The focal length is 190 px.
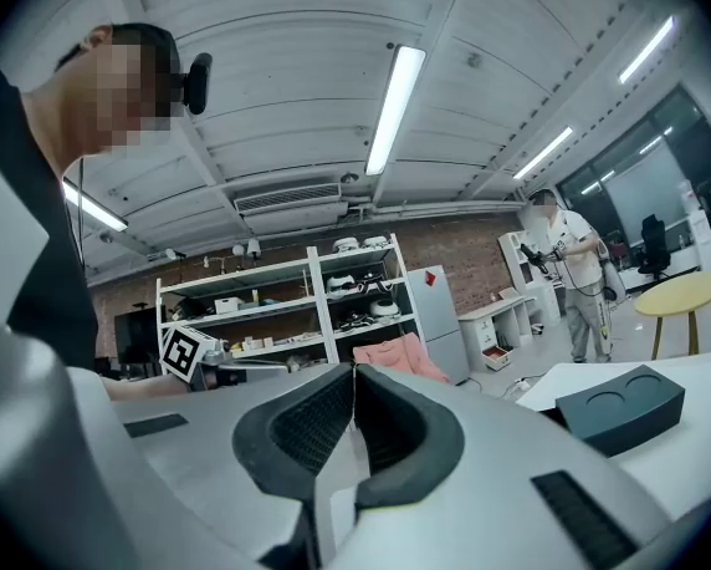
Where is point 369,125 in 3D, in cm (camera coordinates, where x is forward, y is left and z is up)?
(156.9, -15.1, 165.4)

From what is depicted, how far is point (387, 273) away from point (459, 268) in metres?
1.43

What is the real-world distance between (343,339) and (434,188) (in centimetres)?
296.3

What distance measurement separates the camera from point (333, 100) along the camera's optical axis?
1.23 meters

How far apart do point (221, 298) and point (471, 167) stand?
14.281 ft

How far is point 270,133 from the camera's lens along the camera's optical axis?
1409 millimetres

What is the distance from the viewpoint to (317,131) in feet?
5.02

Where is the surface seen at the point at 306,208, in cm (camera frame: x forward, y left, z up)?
(226.6, 63.6, 98.4)

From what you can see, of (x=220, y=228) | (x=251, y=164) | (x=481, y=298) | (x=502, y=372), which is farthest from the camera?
(x=481, y=298)

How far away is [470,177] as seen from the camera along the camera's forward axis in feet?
9.23

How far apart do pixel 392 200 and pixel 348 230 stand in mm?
1008

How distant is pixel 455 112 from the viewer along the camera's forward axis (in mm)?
1468

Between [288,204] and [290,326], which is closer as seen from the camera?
[288,204]

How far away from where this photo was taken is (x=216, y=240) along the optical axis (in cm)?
243.0

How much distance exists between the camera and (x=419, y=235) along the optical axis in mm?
3138

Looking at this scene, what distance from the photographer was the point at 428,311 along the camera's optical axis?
2.14m

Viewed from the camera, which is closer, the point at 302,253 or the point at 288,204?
the point at 288,204
